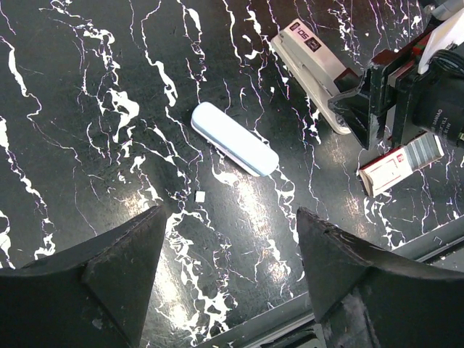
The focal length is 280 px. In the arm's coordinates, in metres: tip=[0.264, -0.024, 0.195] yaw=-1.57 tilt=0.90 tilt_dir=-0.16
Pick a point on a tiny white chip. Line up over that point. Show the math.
Tiny white chip: at (201, 194)
Spot straight below the gripper: (199, 195)
Gap right in the image ~ 0.002 m
Gap up in the image ~ 0.001 m
Image right, in the arm's axes = (cos(yaw), sin(yaw)) = (cos(-1.57), sin(-1.57)) = (0.001, -1.000)
Image up, in the arm's axes = (-sin(yaw), cos(yaw)) = (1.000, 0.001)
Move = gap right * image right + gap up * image up = 0.002 * (0.001, -1.000) + 0.001 * (1.000, 0.001) = (0.001, -0.002) m
Goal = tip + move = (0.264, -0.024) + (0.001, -0.002) = (0.265, -0.026) m
Distance to move = sqrt(0.001**2 + (-0.002)**2) = 0.002 m
Lined up before the move (within 0.02 m)? 0.002 < 0.02, so yes
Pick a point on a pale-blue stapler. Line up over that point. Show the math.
Pale-blue stapler: at (233, 138)
Spot straight below the gripper: (199, 195)
Gap right in the image ~ 0.031 m
Gap up in the image ~ 0.061 m
Image right, in the arm's axes = (cos(yaw), sin(yaw)) = (cos(-1.57), sin(-1.57)) = (0.001, -1.000)
Image up, in the arm's axes = (-sin(yaw), cos(yaw)) = (1.000, 0.001)
Move = gap right * image right + gap up * image up = 0.031 * (0.001, -1.000) + 0.061 * (1.000, 0.001) = (0.061, -0.031) m
Goal = tip + move = (0.264, -0.024) + (0.061, -0.031) = (0.325, -0.055) m
Distance to move = sqrt(0.061**2 + (-0.031)**2) = 0.068 m
Lined up before the move (within 0.02 m)? 0.068 >= 0.02, so no
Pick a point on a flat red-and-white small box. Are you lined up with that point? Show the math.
Flat red-and-white small box: at (400, 163)
Spot straight below the gripper: (199, 195)
Gap right in the image ~ 0.266 m
Gap up in the image ~ 0.043 m
Image right, in the arm's axes = (cos(yaw), sin(yaw)) = (cos(-1.57), sin(-1.57)) = (0.001, -1.000)
Image up, in the arm's axes = (-sin(yaw), cos(yaw)) = (1.000, 0.001)
Move = gap right * image right + gap up * image up = 0.266 * (0.001, -1.000) + 0.043 * (1.000, 0.001) = (0.043, -0.266) m
Goal = tip + move = (0.264, -0.024) + (0.043, -0.266) = (0.307, -0.290) m
Distance to move = sqrt(0.043**2 + (-0.266)**2) = 0.269 m
Lined up (within 0.02 m)? 0.269 >= 0.02, so no
